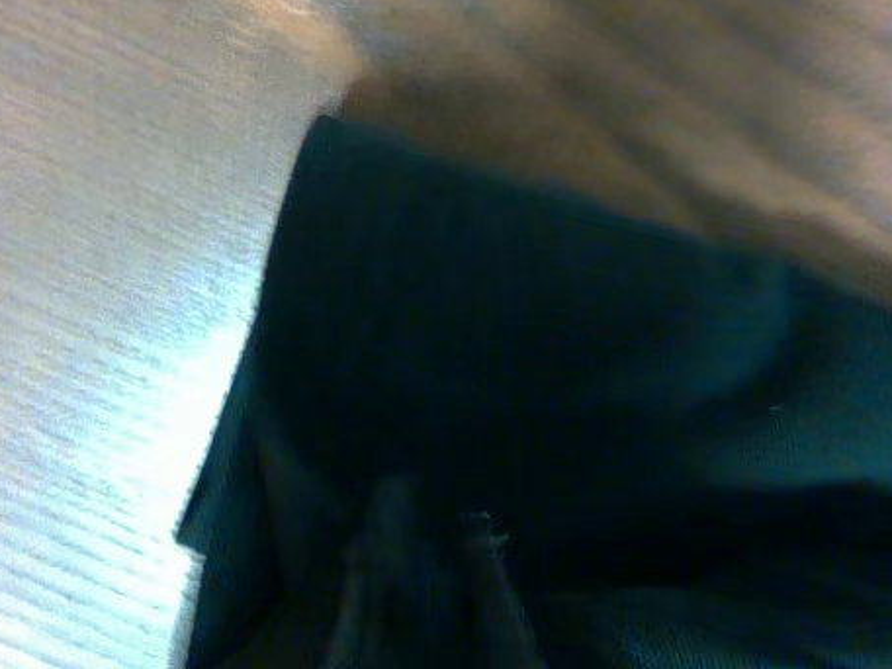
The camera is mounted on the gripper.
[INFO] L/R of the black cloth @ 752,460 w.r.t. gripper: Right.
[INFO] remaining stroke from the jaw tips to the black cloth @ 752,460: 4.4 cm.
